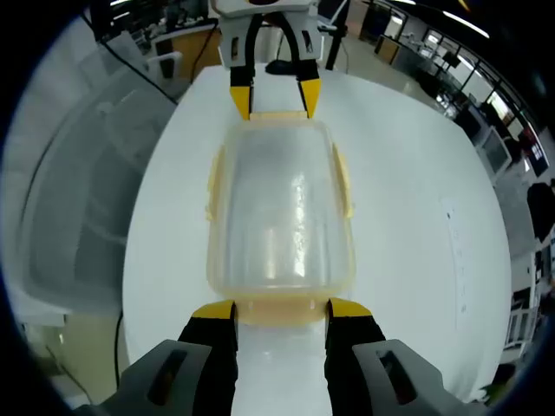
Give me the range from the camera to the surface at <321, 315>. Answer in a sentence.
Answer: The scene depth at the surface at <321, 315> is 10 centimetres.
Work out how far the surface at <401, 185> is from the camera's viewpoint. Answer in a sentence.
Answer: The scene depth at the surface at <401, 185> is 28 centimetres.
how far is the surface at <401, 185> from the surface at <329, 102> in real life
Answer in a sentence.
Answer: A string stretched from the surface at <329, 102> to the surface at <401, 185> would measure 24 centimetres.
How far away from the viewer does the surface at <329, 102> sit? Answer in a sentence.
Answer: The distance from the camera to the surface at <329, 102> comes out to 35 centimetres.
